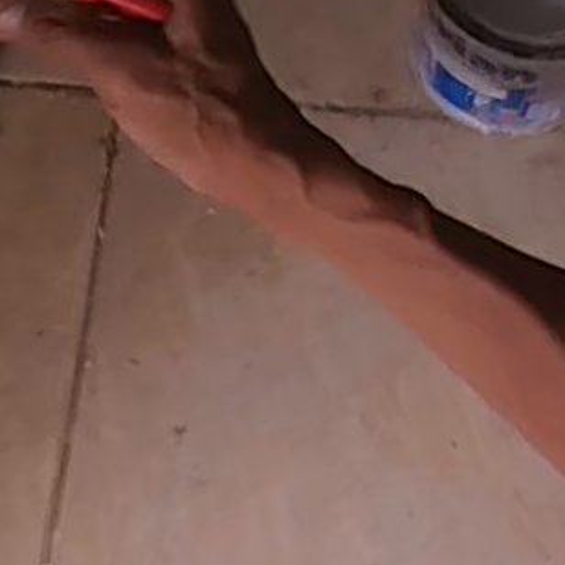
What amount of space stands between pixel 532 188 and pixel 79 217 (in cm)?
24.9

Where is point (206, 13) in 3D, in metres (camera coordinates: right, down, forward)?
(-0.027, -0.095, 0.371)

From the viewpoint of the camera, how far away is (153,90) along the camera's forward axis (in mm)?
365

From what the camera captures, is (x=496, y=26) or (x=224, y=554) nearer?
(x=496, y=26)

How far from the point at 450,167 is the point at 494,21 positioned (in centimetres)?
11.1

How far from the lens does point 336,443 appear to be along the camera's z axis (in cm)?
56.4

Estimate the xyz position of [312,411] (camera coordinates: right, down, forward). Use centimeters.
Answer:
(1.6, 6.7, 56.7)

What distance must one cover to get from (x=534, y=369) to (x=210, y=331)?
0.241m

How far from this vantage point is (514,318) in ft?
1.200

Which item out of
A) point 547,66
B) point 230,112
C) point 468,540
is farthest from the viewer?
point 468,540

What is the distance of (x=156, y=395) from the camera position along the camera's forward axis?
0.572 m

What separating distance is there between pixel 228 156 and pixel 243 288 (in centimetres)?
20.5

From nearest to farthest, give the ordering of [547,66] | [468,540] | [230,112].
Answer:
[230,112]
[547,66]
[468,540]

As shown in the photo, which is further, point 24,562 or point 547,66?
point 24,562

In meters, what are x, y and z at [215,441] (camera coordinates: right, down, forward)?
(-0.034, 0.081, 0.567)

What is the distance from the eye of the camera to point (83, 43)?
1.202ft

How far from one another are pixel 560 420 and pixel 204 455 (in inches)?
9.42

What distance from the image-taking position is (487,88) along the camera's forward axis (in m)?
0.516

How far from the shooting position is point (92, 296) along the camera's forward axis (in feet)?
1.915

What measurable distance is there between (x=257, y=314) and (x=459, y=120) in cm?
15.5

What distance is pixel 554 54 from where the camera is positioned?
46.8 centimetres

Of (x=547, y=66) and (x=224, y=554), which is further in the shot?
(x=224, y=554)

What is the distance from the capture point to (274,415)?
0.568 metres
